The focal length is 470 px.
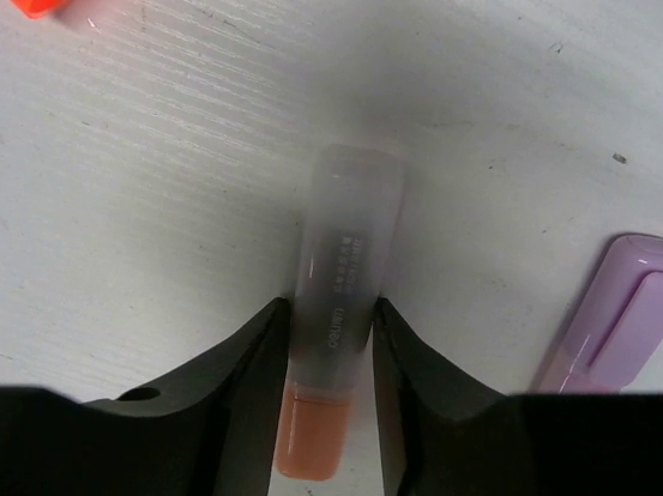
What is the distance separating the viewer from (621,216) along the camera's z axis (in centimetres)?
12.9

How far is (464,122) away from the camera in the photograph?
0.390ft

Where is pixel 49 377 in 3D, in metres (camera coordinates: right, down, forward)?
(-0.100, 0.046, 0.169)

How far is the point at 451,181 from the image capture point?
12.7 centimetres

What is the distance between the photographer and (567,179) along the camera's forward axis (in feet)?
0.41

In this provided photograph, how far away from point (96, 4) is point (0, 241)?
0.08 m

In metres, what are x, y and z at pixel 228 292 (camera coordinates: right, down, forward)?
(-0.032, 0.014, 0.148)

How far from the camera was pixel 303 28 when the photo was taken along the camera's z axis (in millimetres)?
110

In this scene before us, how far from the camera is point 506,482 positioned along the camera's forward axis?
1.33 inches

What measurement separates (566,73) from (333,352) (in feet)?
0.32

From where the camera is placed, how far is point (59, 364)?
166 millimetres

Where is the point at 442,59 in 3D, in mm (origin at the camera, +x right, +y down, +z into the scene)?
(27, -45, 112)

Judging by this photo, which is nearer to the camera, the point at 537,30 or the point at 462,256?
the point at 537,30

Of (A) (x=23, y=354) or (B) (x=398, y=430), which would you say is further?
(A) (x=23, y=354)

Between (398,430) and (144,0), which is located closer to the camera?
(398,430)

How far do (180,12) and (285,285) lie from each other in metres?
0.08

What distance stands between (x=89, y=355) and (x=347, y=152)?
11.4cm

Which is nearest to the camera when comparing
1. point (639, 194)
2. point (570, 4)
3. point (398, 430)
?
point (398, 430)

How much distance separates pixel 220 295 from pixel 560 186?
0.10m

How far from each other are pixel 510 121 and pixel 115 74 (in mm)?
99

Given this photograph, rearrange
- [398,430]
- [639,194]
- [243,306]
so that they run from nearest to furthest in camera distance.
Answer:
1. [398,430]
2. [639,194]
3. [243,306]

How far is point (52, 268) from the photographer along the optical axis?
0.480ft

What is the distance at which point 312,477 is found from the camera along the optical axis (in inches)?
6.24
